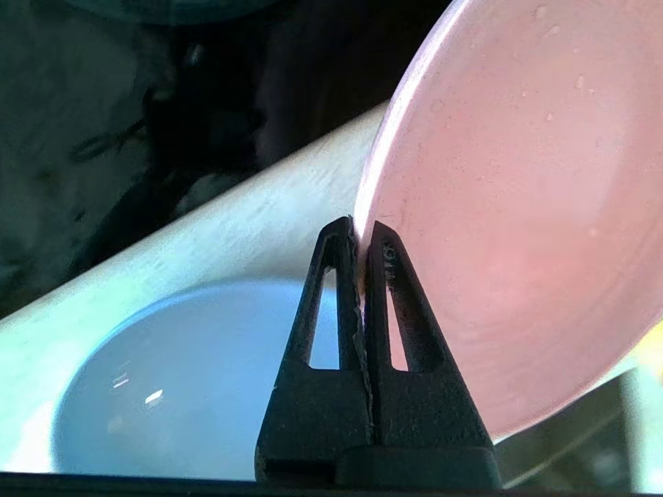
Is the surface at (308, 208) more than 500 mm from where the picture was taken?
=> No.
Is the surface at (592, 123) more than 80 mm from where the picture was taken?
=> Yes.
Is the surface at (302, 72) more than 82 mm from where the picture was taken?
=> Yes.
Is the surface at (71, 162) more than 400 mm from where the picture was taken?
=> No.
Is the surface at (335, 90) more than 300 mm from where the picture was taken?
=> No.
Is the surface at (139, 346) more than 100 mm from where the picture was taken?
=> Yes.
